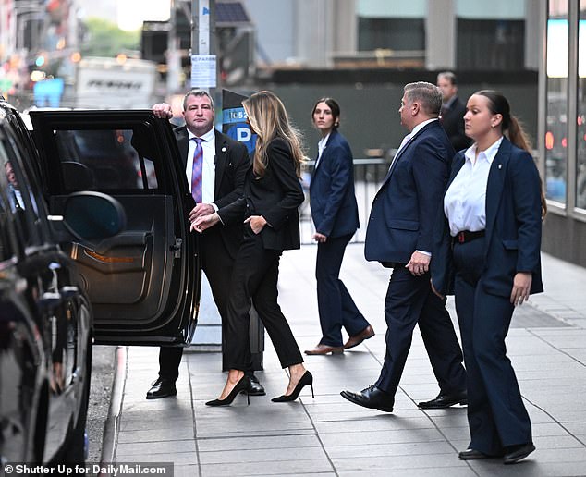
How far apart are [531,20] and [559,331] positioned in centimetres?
5657

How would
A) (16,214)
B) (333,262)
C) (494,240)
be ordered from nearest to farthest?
(16,214) < (494,240) < (333,262)

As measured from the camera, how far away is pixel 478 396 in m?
12.4

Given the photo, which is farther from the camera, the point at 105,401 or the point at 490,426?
the point at 105,401

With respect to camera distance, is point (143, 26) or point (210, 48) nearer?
point (210, 48)

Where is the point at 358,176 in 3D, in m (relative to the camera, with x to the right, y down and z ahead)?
(1.61, -1.54, 59.06)

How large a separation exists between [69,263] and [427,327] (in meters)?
4.67

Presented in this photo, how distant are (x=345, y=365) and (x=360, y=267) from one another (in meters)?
12.1

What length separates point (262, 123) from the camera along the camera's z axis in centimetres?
1498

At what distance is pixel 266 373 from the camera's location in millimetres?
17469

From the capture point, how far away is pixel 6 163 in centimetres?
1025

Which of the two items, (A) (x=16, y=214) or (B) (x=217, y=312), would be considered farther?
(B) (x=217, y=312)

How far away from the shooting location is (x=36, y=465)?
8.99 m

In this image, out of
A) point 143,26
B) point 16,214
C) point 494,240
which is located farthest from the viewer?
point 143,26

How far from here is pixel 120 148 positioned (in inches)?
1558

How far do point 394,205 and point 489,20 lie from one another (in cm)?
6334

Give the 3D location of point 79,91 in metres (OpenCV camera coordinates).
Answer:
(-6.91, -4.75, 77.44)

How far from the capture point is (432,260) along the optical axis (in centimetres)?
1289

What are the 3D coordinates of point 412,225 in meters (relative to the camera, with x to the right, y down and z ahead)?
(0.71, -0.08, 14.23)

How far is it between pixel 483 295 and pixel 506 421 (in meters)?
0.65

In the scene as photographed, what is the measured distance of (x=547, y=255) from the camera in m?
31.1

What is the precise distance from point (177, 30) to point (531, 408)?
29.5 meters

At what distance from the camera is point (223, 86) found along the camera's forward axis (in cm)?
5950
